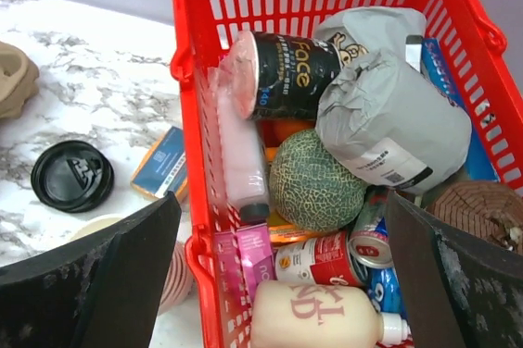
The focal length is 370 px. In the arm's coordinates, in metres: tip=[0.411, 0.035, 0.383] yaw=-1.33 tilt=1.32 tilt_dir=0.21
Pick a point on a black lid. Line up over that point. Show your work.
Black lid: at (71, 174)
Where the gripper would land: (267, 283)
Gap right in the picture ≈ -0.263 m
Gap up in the picture ≈ 0.145 m
Picture right, in the arm's axes = (cos(yaw), sin(yaw)) = (cos(-1.33), sin(-1.33)) = (0.238, -0.971)
Picture up, in the arm's axes = (-sin(yaw), cos(yaw)) = (0.971, 0.238)
Move = gap right × picture right + gap up × picture up = -0.263 × (0.238, -0.971) + 0.145 × (0.971, 0.238) = (0.078, 0.290) m
Target = tip + move = (0.411, 0.035) + (0.078, 0.290) = (0.489, 0.325) m
Distance to move = √(0.078² + 0.290²) = 0.300 m
Already lined up (within 0.02 m)? 0.300 ≥ 0.02, so no
